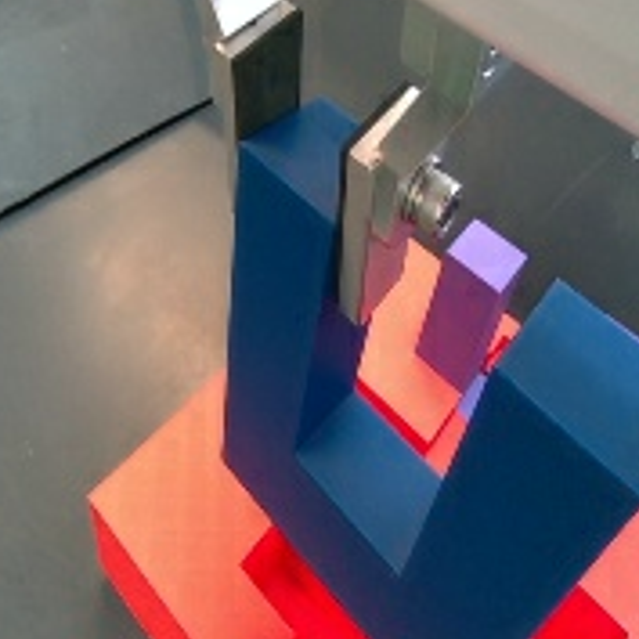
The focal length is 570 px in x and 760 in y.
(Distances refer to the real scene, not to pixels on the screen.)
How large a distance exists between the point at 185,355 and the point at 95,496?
0.128 meters

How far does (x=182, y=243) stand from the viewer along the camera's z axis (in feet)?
1.351

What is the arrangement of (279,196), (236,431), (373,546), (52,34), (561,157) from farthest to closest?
(52,34) > (561,157) > (236,431) > (373,546) > (279,196)

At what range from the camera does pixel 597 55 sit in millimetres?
70

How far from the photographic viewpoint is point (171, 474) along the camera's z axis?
247mm

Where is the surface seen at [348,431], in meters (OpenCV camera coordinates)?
(0.009, 0.026, 0.173)

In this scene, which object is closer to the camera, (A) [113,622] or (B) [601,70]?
(B) [601,70]

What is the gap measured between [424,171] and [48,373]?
0.288 m

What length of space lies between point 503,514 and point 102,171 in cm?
40.4

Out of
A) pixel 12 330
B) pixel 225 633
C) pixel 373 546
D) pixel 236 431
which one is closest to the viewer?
pixel 373 546

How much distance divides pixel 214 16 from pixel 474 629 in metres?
0.121

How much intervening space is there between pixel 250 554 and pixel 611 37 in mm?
206

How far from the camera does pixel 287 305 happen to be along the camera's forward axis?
143mm

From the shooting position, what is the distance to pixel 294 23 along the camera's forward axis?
0.432ft

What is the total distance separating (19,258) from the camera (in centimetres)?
37.7

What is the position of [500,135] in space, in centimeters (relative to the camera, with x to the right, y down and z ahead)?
(12.4, -9.5, 40.0)

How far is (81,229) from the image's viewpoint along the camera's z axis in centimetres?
40.1

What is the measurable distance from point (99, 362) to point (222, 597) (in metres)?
0.167

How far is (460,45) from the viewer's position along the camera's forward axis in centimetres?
10.2

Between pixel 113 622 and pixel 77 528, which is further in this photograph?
pixel 77 528

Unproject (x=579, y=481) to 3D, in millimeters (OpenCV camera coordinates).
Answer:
(47, 22, 103)

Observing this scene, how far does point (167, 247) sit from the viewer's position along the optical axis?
40.6cm

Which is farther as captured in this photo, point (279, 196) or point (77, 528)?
point (77, 528)
